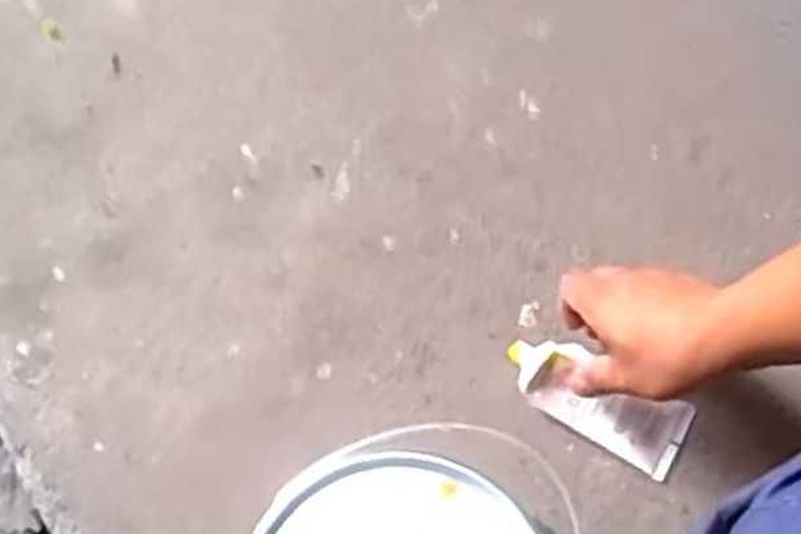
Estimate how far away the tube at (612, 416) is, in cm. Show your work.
Opposite edges: (507, 354), (682, 448)
Real size ≈ 12.8 cm
Apparent size = √((682 - 507)² + (448 - 354)²) = 199 px
Focal length ≈ 1040 px
Distance from the camera = focal length × real size / apparent size = 1040 × 12.8 / 199 = 66.9 cm
